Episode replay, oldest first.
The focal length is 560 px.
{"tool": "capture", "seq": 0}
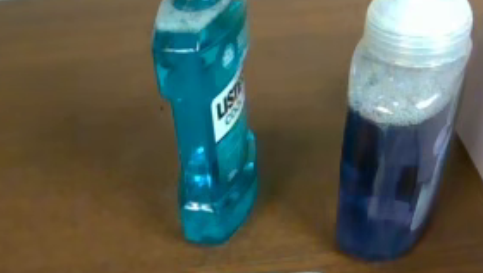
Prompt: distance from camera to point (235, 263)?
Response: About 0.30 metres.

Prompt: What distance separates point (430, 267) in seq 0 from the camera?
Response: Point (430, 267) in seq 0 sits about 0.30 metres away.

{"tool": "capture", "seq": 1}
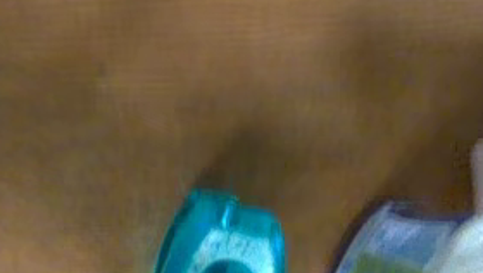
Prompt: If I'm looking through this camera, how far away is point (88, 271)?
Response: That's 0.28 metres.

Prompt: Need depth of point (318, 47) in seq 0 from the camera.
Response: I'd say 0.47 metres.

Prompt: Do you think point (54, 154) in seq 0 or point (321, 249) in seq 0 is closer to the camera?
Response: Point (321, 249) in seq 0, it seems.

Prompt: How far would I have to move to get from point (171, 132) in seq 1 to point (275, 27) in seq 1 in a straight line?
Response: Approximately 0.08 metres.

